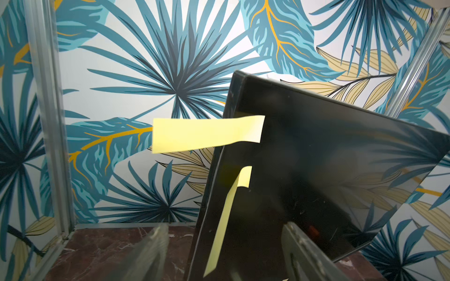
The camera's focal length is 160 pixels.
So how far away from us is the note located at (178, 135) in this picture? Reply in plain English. The depth is 8.1 centimetres.
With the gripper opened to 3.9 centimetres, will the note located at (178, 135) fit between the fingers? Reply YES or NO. YES
